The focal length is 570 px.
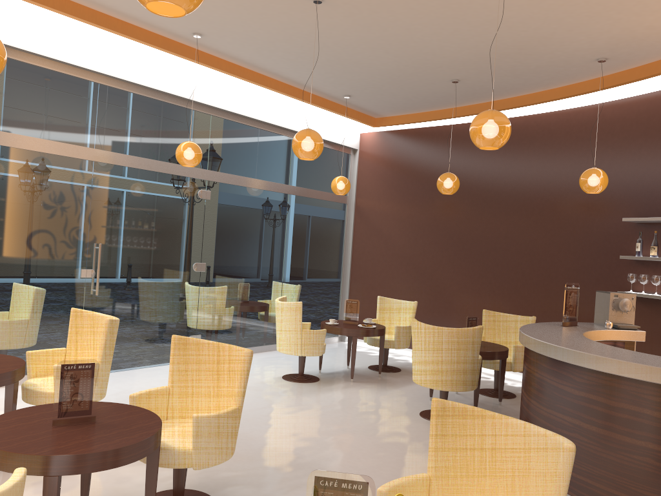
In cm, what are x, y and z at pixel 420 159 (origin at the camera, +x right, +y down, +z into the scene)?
(150, -148, 957)

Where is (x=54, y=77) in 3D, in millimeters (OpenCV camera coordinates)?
(-2997, -1847, 6217)

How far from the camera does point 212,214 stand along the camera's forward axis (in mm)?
7991

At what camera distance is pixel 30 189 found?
6080 millimetres

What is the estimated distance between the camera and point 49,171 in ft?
20.4

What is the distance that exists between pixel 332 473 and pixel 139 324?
5973 mm

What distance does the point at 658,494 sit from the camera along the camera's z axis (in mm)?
3499

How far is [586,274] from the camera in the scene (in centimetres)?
745

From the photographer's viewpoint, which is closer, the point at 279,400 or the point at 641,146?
the point at 279,400

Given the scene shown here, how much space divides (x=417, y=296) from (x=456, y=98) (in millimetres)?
3214

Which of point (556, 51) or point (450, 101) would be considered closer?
point (556, 51)

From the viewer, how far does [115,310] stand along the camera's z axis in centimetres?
692

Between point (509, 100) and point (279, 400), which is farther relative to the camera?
point (509, 100)

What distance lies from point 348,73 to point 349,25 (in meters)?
1.62

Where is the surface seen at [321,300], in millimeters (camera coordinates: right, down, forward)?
(-151, 914, 9941)

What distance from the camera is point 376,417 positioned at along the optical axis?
5.82 m

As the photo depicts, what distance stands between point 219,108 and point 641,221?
5.53m

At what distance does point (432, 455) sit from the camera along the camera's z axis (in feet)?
8.68

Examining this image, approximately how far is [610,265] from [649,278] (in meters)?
0.62

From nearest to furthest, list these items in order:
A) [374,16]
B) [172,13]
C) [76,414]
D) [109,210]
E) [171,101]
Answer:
[172,13] < [76,414] < [374,16] < [109,210] < [171,101]

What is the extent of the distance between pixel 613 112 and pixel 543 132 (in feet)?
3.30

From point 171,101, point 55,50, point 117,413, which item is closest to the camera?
point 117,413

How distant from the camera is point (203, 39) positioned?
21.8 feet
